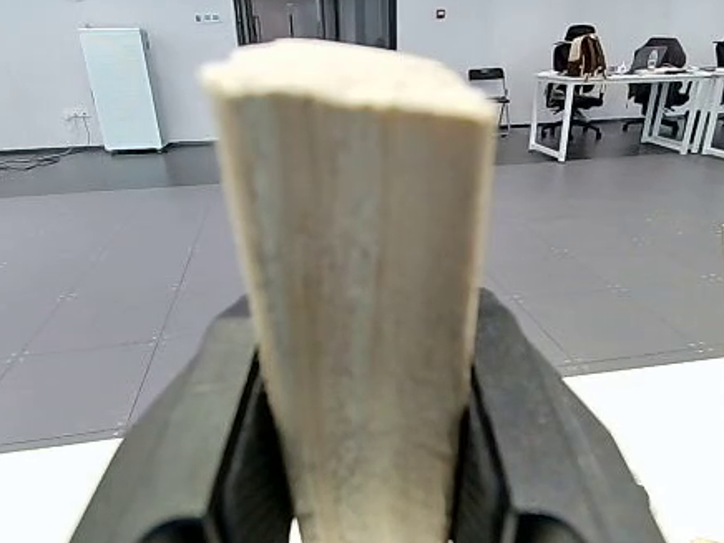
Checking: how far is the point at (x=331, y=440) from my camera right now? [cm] It's roughly 6.3 cm from the lens.
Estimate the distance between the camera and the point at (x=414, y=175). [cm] 5.0 cm.
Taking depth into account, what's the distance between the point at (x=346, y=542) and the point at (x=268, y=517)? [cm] Approximately 1.4 cm.
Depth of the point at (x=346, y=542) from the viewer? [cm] 7.3 cm or so.
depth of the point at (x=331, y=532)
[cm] 7.2 cm or so.
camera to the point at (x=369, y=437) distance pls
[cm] Roughly 6.2 cm.
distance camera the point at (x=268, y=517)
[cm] Its depth is about 6.5 cm.
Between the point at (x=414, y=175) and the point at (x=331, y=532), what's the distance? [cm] Roughly 5.3 cm in a straight line.
